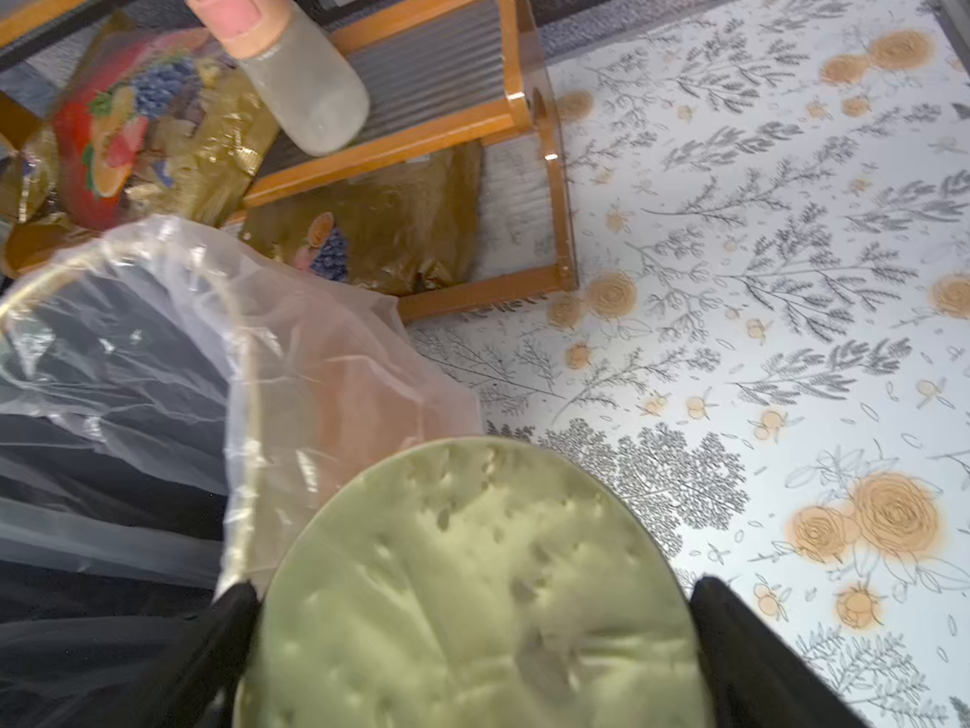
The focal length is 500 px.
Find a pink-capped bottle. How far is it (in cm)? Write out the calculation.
Position in the image: (306, 81)
Edge pixels: (247, 74), (312, 21)
Apparent span = sqrt((312 - 247)^2 + (74 - 21)^2) = 84 px
True span: about 5.1 cm
Distance = focal length * true span / apparent span = 500 * 5.1 / 84 = 30.4 cm
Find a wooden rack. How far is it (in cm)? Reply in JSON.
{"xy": [449, 62], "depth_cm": 35.1}
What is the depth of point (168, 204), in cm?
35.2
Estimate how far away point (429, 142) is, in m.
0.327
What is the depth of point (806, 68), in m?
0.428
